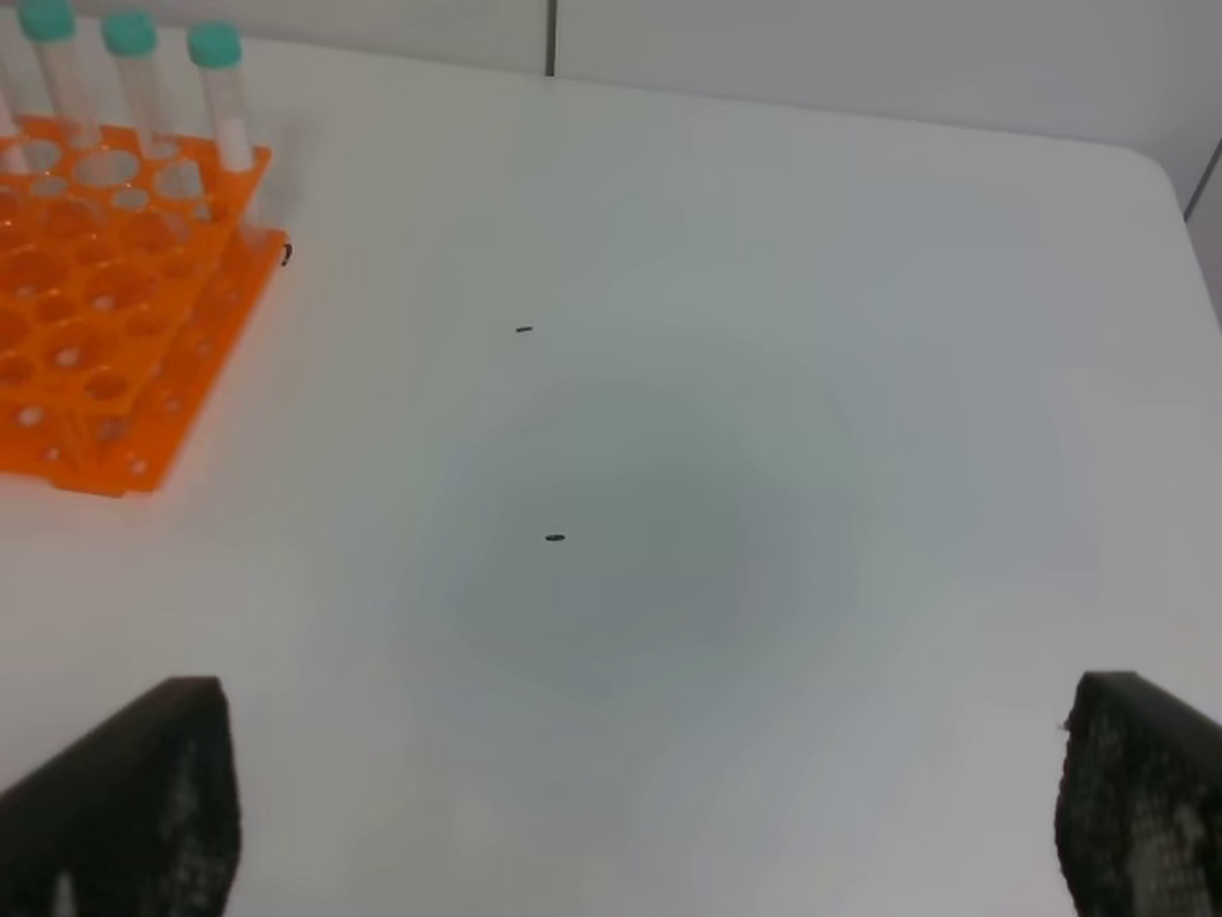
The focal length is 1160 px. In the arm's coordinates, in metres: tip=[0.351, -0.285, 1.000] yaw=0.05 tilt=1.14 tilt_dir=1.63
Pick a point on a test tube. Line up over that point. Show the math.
Test tube: at (128, 33)
Where the gripper would land: below the picture
Error right in the picture ≈ -0.187 m
Error up in the picture ≈ 0.385 m
Picture right, in the arm's axes = (cos(yaw), sin(yaw)) = (cos(0.05), sin(0.05)) = (0.999, 0.050)
Picture up, in the arm's axes = (-sin(yaw), cos(yaw)) = (-0.050, 0.999)
Move = error right * picture right + error up * picture up = -0.187 * (0.999, 0.050) + 0.385 * (-0.050, 0.999) = (-0.206, 0.375) m
Goal = tip + move = (0.351, -0.285) + (-0.206, 0.375) = (0.145, 0.090) m
Length of the move = sqrt((-0.206)^2 + 0.375^2) = 0.428 m
Lined up before the move (within 0.02 m)? 0.428 >= 0.02, so no
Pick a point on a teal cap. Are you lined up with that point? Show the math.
Teal cap: at (214, 42)
Where the gripper would land: below the picture
Error right in the picture ≈ -0.152 m
Error up in the picture ≈ 0.380 m
Picture right, in the arm's axes = (cos(yaw), sin(yaw)) = (cos(0.05), sin(0.05)) = (0.999, 0.050)
Picture up, in the arm's axes = (-sin(yaw), cos(yaw)) = (-0.050, 0.999)
Move = error right * picture right + error up * picture up = -0.152 * (0.999, 0.050) + 0.380 * (-0.050, 0.999) = (-0.171, 0.372) m
Goal = tip + move = (0.351, -0.285) + (-0.171, 0.372) = (0.180, 0.087) m
Length of the move = sqrt((-0.171)^2 + 0.372^2) = 0.409 m
Lined up (within 0.02 m)? 0.409 >= 0.02, so no
